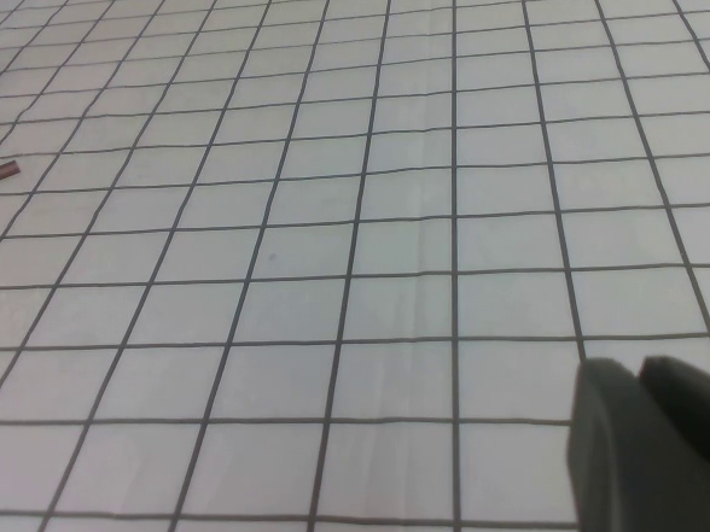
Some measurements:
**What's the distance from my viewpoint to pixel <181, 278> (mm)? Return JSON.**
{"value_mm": 364}

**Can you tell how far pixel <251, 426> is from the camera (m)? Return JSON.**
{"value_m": 0.29}

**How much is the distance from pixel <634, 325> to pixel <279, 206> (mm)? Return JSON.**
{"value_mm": 192}

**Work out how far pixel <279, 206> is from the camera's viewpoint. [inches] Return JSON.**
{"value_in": 16}

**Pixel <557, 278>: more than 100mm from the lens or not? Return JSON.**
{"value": true}

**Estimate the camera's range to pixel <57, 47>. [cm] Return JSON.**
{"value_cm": 59}

